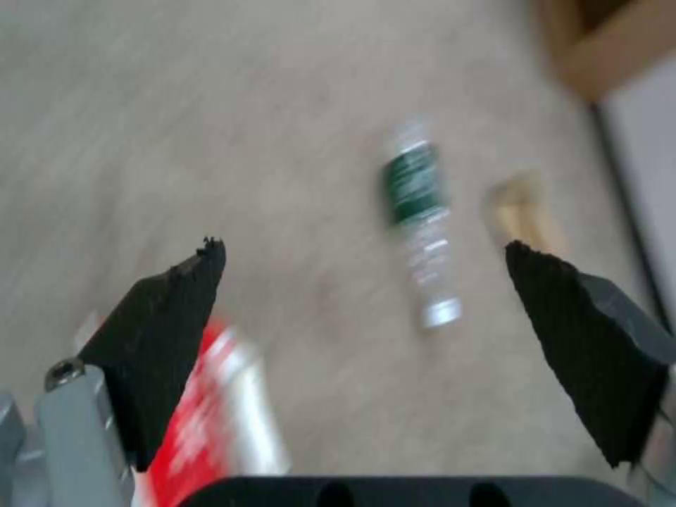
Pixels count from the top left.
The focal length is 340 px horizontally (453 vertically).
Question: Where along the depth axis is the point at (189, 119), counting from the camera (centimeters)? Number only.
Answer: 26.3

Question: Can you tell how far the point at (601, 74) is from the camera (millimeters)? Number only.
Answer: 987

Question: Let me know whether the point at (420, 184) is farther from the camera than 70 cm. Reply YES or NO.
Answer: NO

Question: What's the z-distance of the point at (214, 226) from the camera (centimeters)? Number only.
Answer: 25.9

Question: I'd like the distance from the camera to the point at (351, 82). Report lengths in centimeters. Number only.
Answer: 37.7

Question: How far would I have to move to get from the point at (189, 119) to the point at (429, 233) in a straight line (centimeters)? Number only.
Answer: 26.9

